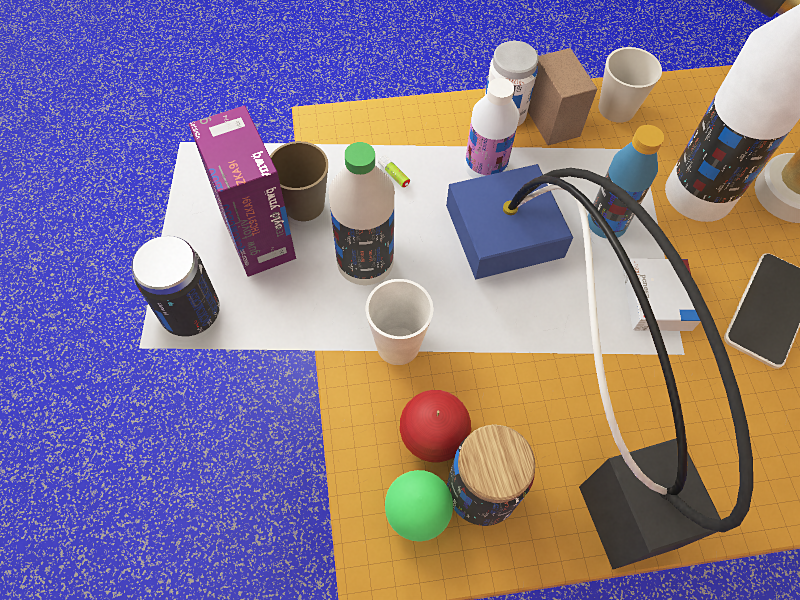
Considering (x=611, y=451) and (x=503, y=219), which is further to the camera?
(x=503, y=219)

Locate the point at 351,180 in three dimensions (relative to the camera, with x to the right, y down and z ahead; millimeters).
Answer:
(-48, -118, 690)

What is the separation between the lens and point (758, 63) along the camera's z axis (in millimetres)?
689

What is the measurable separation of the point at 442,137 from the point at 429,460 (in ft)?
1.486

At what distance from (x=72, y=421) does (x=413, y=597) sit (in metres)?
1.070

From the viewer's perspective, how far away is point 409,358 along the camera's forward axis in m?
0.771

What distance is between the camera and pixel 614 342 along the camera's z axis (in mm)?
803

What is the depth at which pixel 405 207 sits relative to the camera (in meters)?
0.887

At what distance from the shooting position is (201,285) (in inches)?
28.97

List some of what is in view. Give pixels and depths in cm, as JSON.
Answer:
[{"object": "jar", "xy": [491, 474], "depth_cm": 61.6}, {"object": "box", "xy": [245, 188], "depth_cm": 70.0}]

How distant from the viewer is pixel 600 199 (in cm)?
83.0

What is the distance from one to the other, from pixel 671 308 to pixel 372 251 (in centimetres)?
34.6

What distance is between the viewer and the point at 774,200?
0.873 metres

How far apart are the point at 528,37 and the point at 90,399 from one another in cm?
153.5

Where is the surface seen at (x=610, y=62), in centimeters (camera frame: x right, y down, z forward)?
(27.9, -31.5, 92.4)

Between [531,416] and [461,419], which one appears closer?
[461,419]

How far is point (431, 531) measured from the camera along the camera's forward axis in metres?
0.654

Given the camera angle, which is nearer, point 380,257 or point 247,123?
point 247,123
